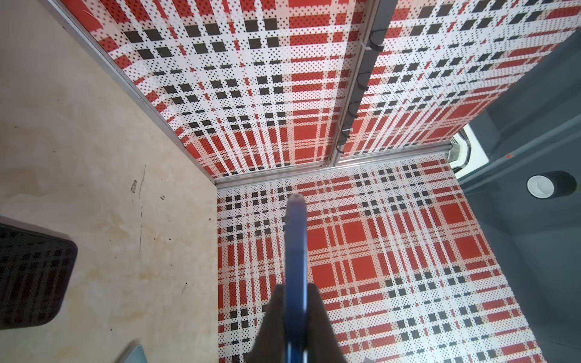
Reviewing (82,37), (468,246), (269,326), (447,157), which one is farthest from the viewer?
(447,157)

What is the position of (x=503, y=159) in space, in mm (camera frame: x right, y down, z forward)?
(1821, -162, 1773)

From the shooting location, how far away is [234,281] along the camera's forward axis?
684 mm

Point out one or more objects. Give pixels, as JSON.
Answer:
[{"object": "phone", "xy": [295, 245]}]

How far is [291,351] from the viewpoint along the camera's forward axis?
6.9 cm

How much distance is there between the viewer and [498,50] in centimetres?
45.7

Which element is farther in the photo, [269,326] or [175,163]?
[175,163]

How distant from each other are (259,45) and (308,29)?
0.310 feet

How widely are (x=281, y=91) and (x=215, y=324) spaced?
0.608 meters

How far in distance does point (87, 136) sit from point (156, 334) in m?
0.307

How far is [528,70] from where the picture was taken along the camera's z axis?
20.79 inches

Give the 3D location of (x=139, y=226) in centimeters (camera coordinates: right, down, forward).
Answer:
(-25.9, 7.4, 34.0)

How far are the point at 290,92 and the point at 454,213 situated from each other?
2.381ft

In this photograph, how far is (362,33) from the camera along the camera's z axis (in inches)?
14.55

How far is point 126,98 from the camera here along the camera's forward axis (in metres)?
0.355

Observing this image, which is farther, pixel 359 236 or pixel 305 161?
pixel 305 161

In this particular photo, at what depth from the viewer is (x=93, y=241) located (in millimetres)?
259

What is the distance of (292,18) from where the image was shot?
0.351 m
